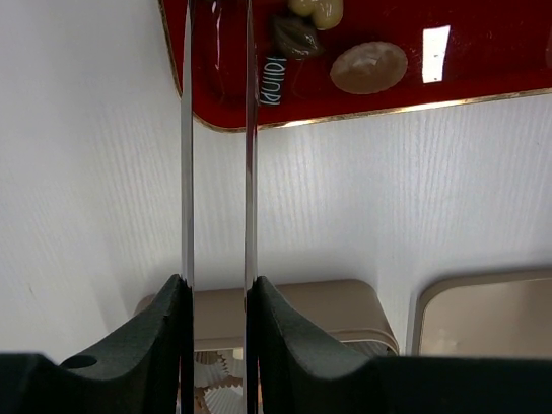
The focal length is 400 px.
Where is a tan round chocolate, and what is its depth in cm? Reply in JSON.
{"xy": [370, 67], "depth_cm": 19.9}
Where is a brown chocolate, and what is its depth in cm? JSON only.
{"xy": [293, 36], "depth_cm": 20.0}
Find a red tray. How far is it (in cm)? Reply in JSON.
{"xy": [498, 51], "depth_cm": 20.5}
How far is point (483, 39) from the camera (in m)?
0.20
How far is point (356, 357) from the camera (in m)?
0.07
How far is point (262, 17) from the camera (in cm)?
20.7
